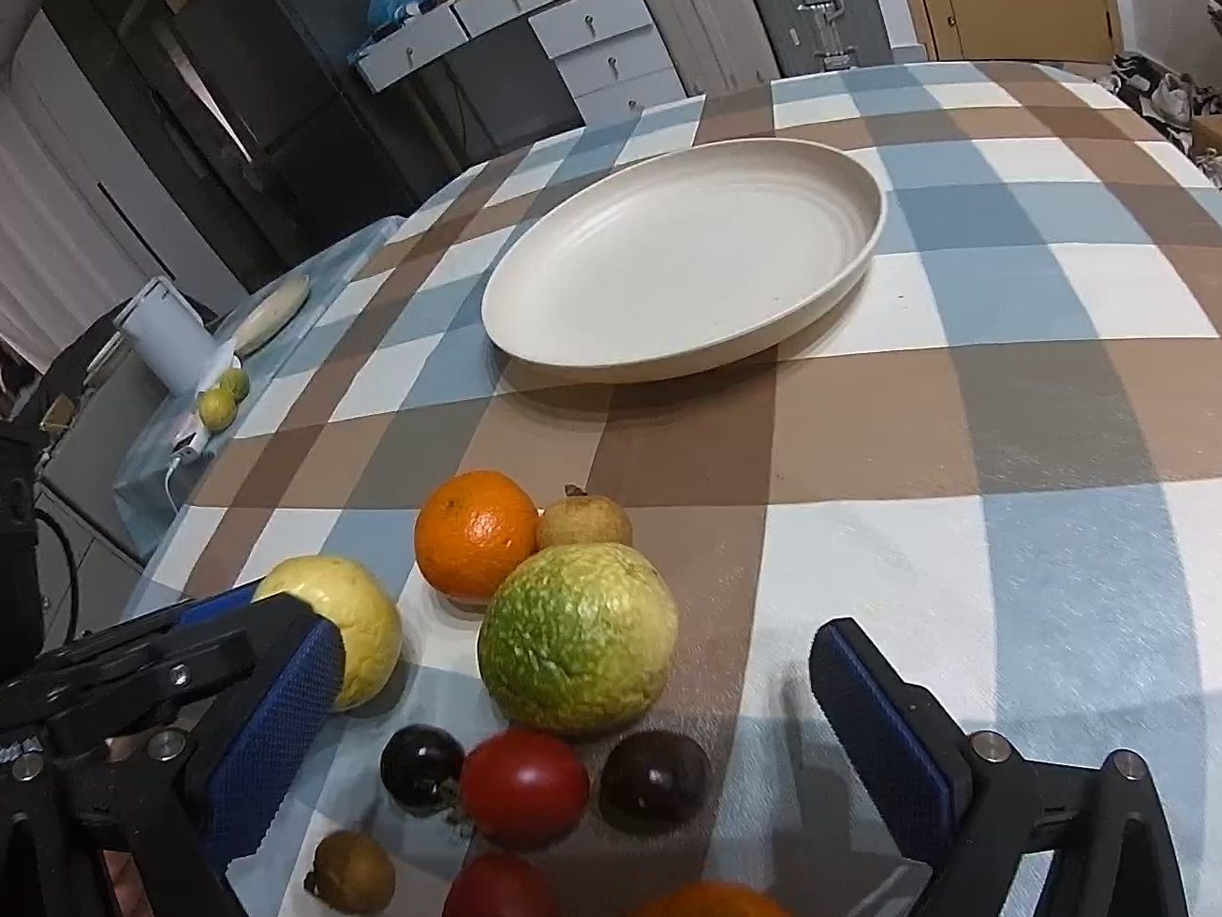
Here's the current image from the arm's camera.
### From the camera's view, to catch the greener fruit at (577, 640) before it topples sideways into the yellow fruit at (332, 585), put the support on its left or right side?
left

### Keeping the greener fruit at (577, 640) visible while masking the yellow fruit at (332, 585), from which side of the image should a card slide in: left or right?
left

